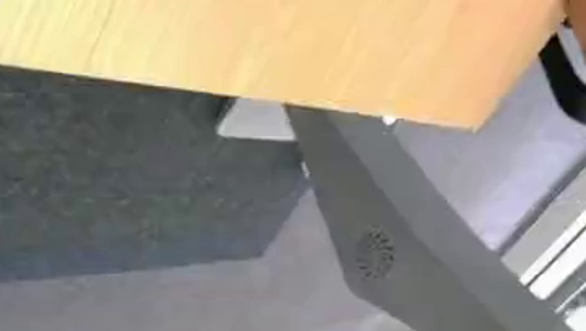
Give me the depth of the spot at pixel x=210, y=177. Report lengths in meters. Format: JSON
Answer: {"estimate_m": 1.86}
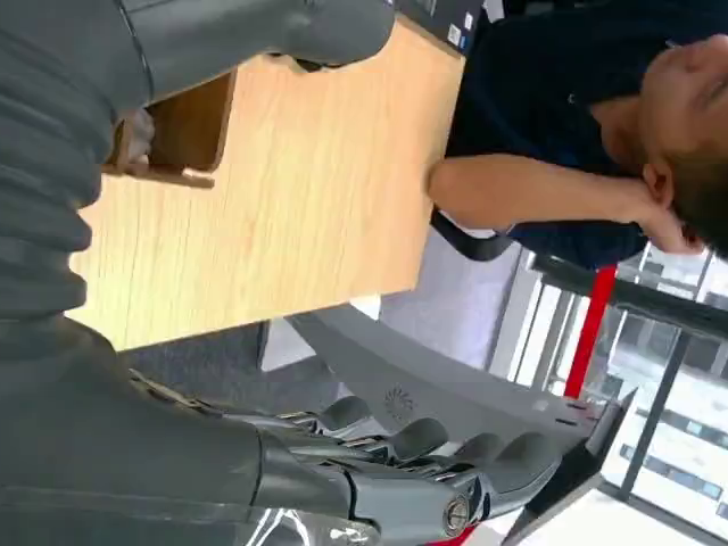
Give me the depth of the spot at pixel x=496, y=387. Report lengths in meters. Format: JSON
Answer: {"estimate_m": 1.24}
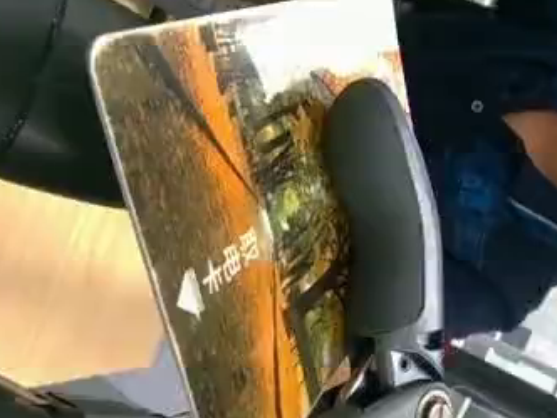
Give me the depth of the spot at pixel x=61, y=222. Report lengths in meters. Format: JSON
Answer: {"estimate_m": 0.55}
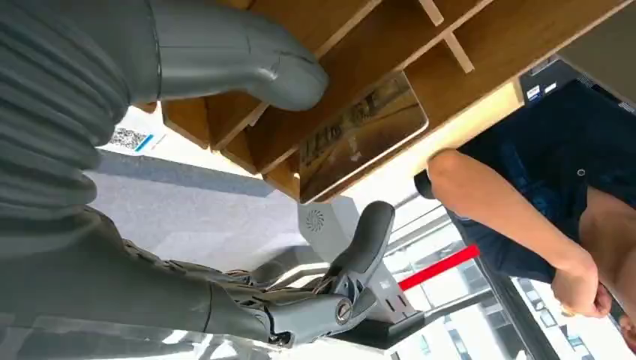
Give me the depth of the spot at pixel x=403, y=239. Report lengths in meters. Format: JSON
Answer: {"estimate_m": 3.47}
